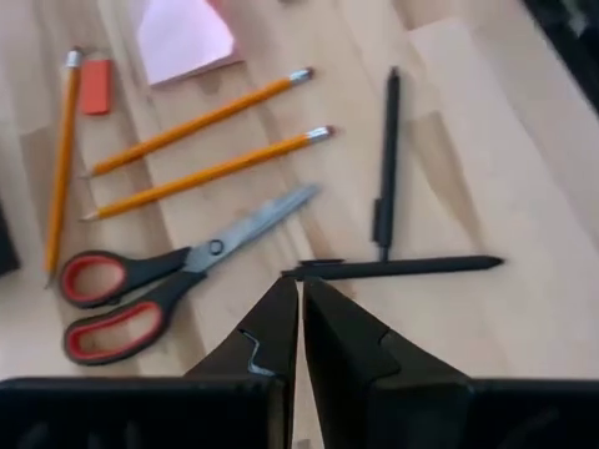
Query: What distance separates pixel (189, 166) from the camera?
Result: 28.2 centimetres
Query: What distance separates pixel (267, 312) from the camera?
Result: 8.1 centimetres
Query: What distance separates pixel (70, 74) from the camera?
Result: 29.6 centimetres
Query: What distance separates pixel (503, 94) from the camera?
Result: 30.2 centimetres
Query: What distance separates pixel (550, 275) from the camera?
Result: 27.1 centimetres
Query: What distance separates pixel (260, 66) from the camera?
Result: 30.3 centimetres
